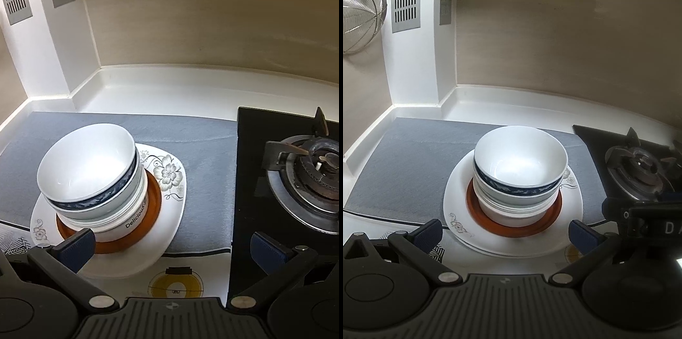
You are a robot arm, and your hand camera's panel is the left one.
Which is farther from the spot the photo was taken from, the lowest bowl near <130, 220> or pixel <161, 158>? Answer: Pixel <161, 158> is further away.
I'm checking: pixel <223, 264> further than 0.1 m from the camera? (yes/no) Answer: yes
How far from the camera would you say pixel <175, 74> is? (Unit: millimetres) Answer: About 556 mm.
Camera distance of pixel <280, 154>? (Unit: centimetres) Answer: 33.8 cm, roughly.
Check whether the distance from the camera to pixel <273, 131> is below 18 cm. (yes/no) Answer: no
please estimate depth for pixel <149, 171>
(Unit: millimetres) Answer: 350 mm from the camera.
